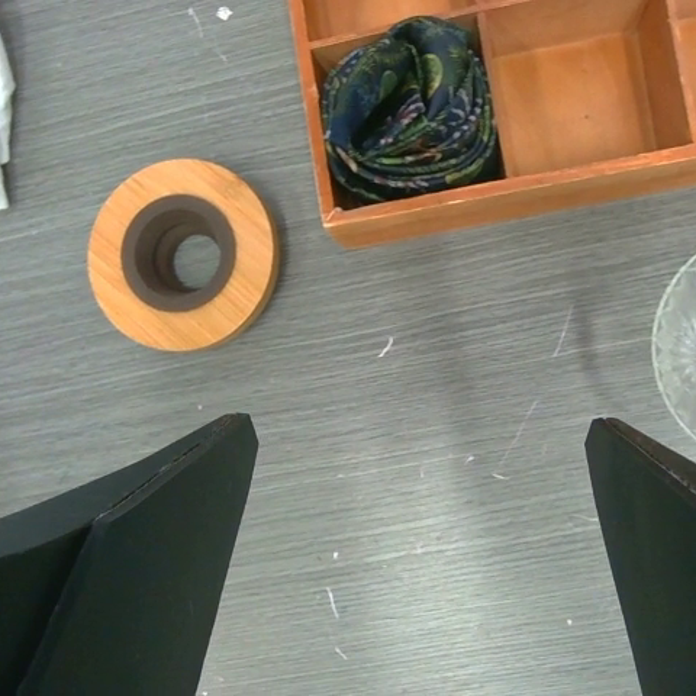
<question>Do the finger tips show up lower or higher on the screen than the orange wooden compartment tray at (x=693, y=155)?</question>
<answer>lower</answer>
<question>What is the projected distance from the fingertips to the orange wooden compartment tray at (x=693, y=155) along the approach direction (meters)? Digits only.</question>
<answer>0.162</answer>
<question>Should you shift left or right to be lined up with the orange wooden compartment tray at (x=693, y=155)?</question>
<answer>right</answer>
